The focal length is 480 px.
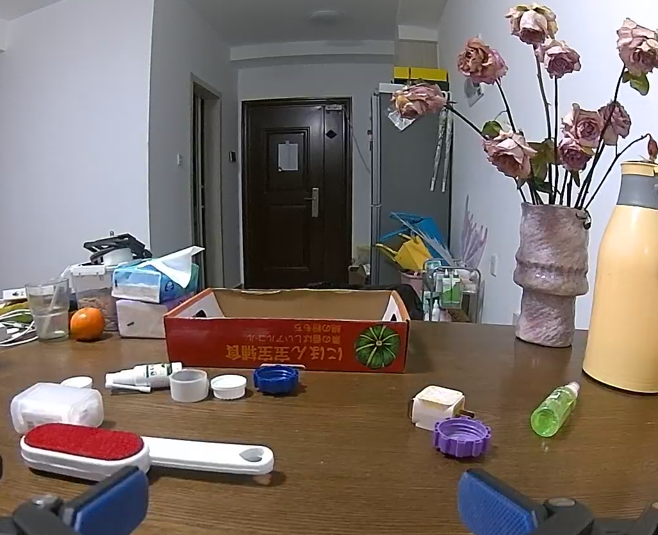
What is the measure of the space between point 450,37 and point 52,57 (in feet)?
9.221

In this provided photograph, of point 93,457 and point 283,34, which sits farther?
point 283,34

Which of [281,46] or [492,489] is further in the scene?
[281,46]

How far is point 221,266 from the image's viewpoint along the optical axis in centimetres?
441.7

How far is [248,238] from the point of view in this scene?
5.118 m

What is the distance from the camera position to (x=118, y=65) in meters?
2.813

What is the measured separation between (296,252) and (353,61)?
2.174 meters

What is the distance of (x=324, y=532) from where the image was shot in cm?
29.0

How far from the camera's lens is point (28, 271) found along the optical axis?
117.79 inches

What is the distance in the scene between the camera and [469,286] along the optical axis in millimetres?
2246

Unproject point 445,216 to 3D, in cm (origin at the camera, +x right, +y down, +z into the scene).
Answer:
(81.1, -37.0, 327.7)

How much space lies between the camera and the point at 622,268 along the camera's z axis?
54.9cm

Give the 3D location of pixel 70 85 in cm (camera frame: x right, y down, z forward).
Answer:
(-175.7, -136.4, 283.5)

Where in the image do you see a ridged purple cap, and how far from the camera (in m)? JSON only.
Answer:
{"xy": [461, 436], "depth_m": 0.391}

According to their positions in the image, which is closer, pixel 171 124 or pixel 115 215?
pixel 115 215

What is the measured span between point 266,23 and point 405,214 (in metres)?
2.394

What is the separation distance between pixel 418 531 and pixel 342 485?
81mm

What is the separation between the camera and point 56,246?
2963mm

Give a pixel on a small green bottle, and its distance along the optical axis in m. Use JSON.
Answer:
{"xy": [554, 409], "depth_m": 0.432}
